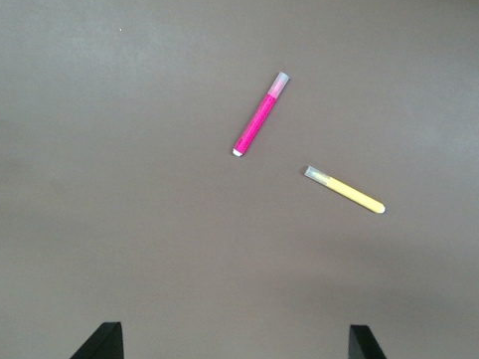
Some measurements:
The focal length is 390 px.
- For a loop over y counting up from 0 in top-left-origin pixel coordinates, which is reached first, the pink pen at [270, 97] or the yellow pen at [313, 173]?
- the pink pen
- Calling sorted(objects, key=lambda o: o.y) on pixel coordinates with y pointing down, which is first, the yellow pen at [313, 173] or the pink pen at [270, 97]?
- the pink pen
